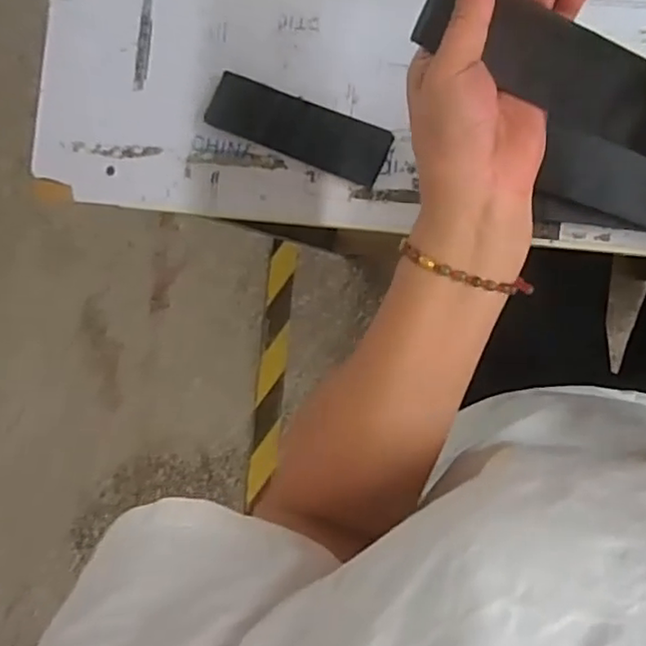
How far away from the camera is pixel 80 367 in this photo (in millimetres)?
1599

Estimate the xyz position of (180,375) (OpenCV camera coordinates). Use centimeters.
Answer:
(-28.3, 10.6, 148.2)

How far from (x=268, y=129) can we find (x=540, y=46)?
0.263 metres

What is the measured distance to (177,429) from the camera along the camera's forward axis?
1473mm

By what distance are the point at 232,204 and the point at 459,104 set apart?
0.282m

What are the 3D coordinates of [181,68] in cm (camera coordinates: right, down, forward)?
(-11.0, -21.3, 56.3)

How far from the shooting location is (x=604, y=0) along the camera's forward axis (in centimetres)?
43.4

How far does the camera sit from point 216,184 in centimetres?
55.2

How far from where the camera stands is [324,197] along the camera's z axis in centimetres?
51.7

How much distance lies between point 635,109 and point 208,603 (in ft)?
0.965

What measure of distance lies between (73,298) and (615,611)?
147.2cm

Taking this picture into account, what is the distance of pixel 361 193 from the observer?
0.508 m

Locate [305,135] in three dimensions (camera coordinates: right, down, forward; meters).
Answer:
(-0.009, -0.149, 0.514)

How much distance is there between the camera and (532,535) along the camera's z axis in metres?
0.241

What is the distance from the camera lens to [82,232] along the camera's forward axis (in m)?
1.458

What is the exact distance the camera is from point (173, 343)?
1.487 metres

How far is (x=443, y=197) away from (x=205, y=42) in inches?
13.05

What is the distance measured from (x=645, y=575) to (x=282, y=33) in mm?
475
